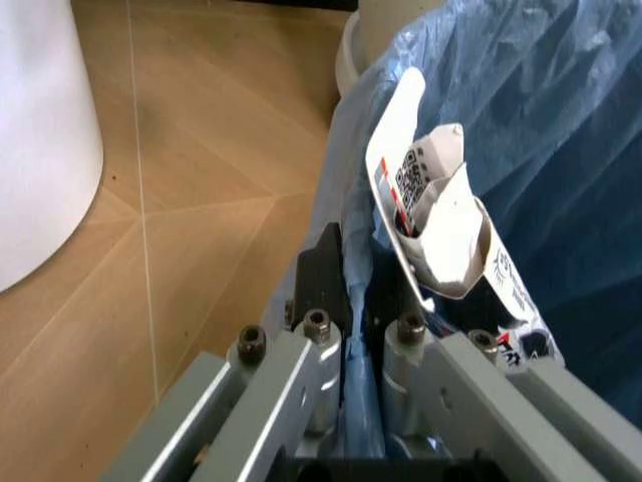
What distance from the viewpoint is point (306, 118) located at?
64.0 cm

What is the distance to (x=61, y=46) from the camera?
0.332 meters

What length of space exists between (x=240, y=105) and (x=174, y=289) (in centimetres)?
30.2

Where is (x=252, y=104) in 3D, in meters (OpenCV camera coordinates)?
(-0.129, -0.198, 0.615)

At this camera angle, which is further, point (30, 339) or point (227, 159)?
point (227, 159)

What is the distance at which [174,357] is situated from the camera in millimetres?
395

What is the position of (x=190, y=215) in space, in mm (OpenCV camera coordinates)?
(-194, -31, 481)

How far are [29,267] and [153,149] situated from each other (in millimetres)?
206

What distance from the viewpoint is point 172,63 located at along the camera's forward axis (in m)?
0.604

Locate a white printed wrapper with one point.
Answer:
(440,231)

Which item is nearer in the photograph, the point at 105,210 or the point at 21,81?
the point at 21,81

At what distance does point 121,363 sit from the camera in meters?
0.377

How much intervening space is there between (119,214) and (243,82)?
30.6 centimetres

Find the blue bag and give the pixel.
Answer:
[522, 132]

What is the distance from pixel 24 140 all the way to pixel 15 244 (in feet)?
0.331

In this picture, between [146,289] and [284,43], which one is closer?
[146,289]

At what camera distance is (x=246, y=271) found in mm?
470

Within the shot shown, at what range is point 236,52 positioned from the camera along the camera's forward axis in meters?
0.668

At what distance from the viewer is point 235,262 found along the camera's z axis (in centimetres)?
47.0
